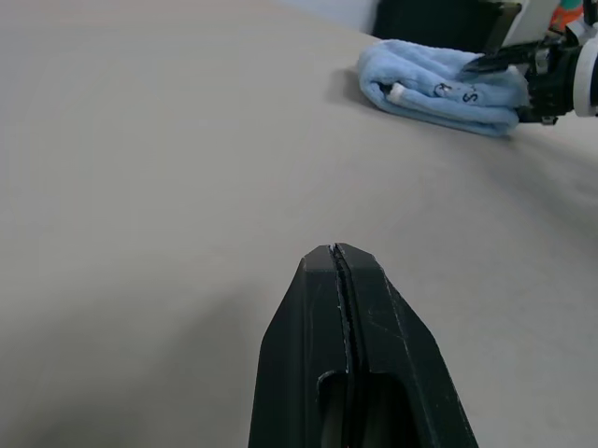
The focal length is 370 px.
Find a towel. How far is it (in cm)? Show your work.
Pixel: (430, 83)
Edges: (432, 122), (449, 49)
Apparent size = √((449 − 432)² + (122 − 49)²) = 75 px
True size ≈ 7.8 cm
Depth = focal length × true size ÷ apparent size = 370 × 7.8 ÷ 75 = 38.5 cm
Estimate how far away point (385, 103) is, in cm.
37.6
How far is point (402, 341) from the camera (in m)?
0.062
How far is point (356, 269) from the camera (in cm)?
7.6
